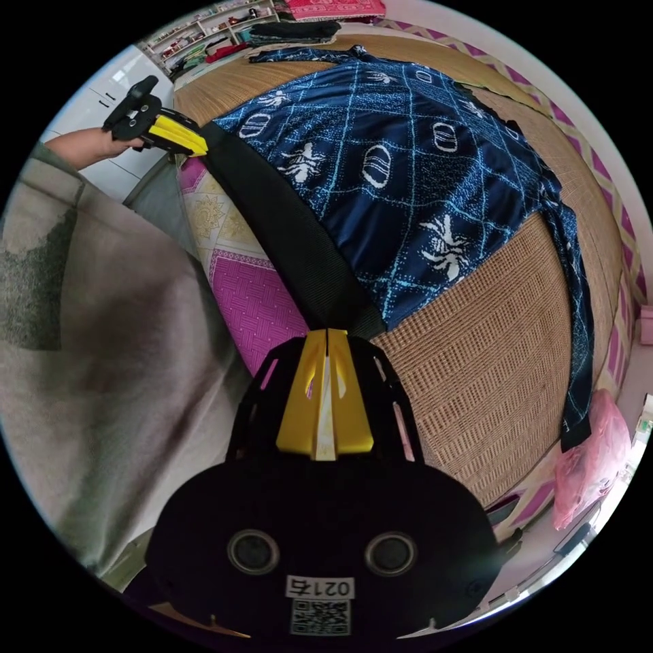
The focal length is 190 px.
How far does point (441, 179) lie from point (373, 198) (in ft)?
0.276

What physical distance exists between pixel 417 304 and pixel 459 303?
1.85 inches

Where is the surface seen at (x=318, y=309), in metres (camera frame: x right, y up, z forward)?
(-0.009, 0.019, 0.156)

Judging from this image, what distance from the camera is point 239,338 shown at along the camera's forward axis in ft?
0.577

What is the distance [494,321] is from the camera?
150 millimetres

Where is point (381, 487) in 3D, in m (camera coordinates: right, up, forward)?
(0.015, -0.042, 0.042)

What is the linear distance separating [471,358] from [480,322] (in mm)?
36

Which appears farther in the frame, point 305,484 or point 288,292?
point 288,292

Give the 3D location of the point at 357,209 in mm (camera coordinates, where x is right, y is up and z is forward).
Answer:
(26, 112, 152)

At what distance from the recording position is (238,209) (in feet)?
0.547

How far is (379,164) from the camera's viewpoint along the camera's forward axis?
0.148 meters

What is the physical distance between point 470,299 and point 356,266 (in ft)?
0.373

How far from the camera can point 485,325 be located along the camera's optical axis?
15.2 cm

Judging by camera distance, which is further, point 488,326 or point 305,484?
point 488,326

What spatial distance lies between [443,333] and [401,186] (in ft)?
0.494

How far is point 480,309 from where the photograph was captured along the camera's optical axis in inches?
5.96

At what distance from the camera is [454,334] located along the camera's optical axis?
15.6 cm

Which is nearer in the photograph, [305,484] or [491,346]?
[305,484]

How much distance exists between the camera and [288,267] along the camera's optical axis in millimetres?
159

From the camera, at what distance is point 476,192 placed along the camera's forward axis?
0.446 ft

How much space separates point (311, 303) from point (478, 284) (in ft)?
0.530
